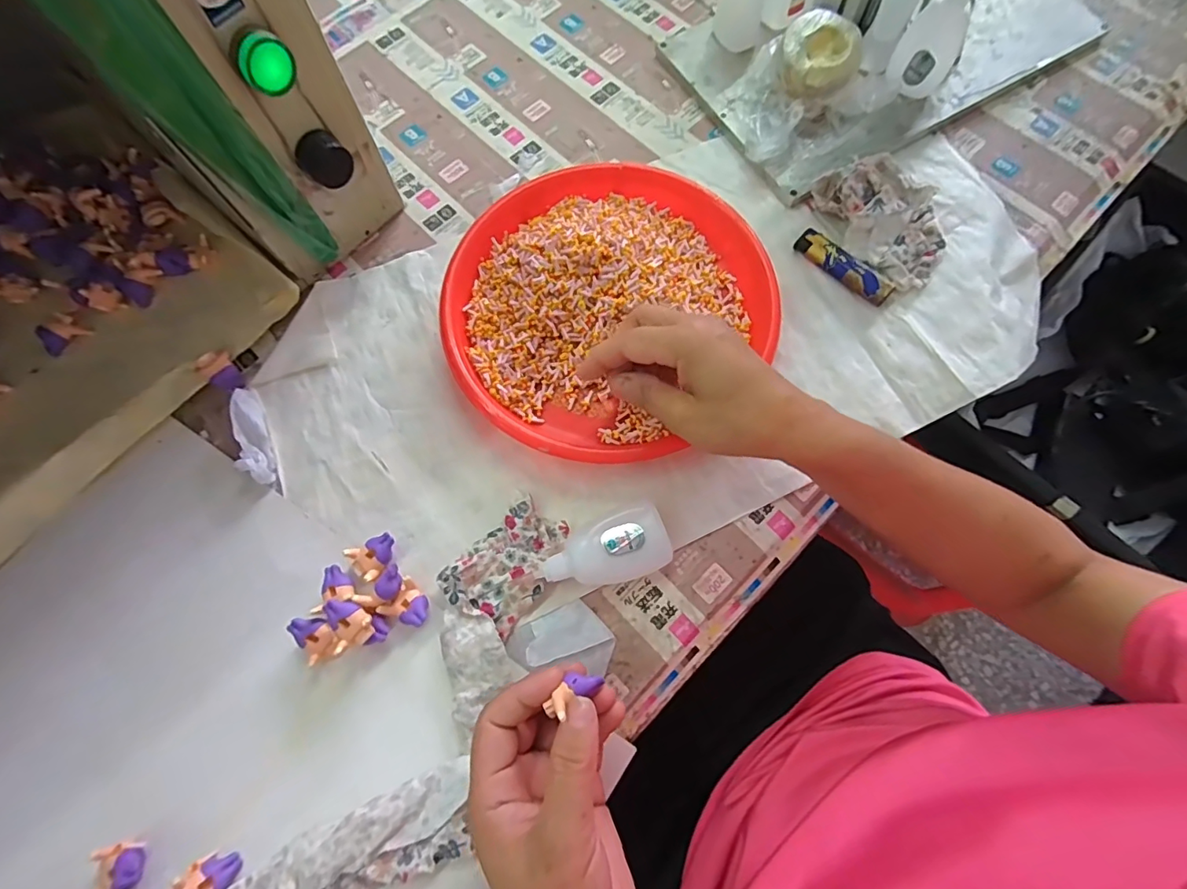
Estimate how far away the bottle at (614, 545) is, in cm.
32.8
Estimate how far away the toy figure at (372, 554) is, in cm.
33.2
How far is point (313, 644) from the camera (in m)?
0.31
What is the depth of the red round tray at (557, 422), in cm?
37.5
